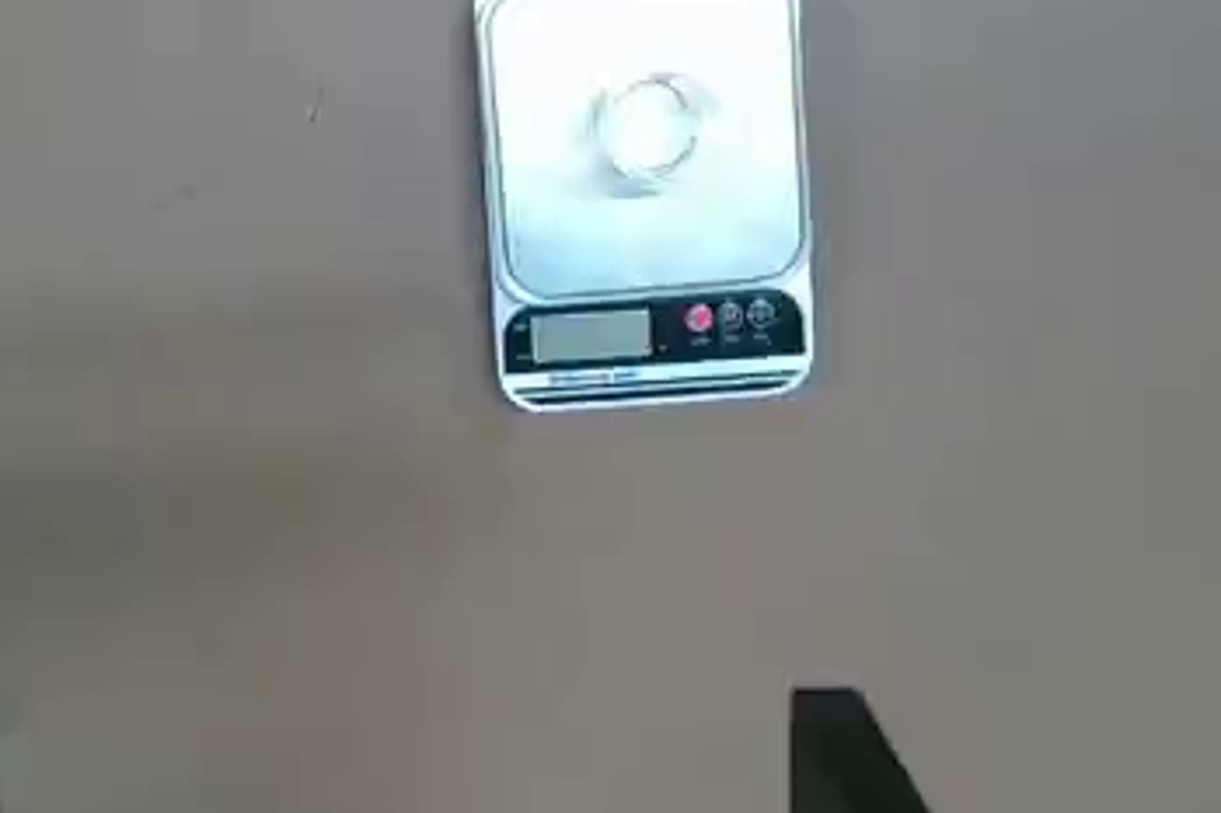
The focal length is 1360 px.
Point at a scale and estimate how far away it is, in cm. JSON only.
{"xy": [640, 78], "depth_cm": 60.1}
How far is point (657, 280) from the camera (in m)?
0.615
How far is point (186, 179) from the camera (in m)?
0.631
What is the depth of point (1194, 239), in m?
0.647
